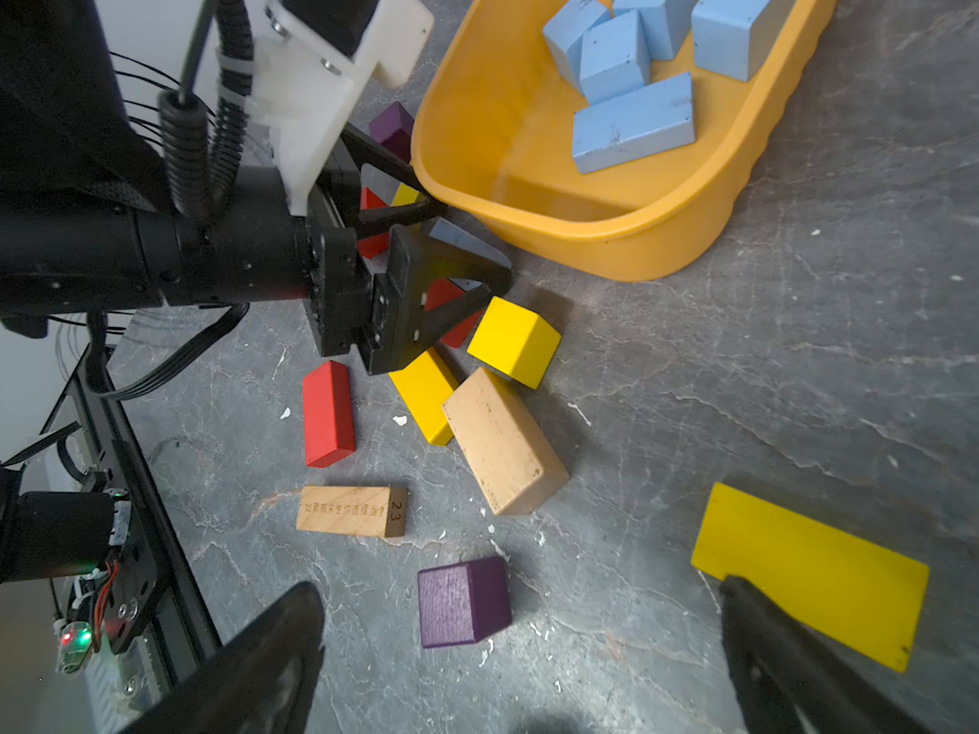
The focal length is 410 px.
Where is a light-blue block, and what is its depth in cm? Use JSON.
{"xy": [640, 123], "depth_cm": 20.6}
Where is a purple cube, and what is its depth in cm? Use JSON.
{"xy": [465, 610], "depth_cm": 16.9}
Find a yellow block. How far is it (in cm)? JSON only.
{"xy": [848, 587], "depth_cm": 12.8}
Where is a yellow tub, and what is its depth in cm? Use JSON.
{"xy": [632, 220], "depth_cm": 13.8}
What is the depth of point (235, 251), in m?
0.17
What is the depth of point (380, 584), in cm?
22.9
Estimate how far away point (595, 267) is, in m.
0.19
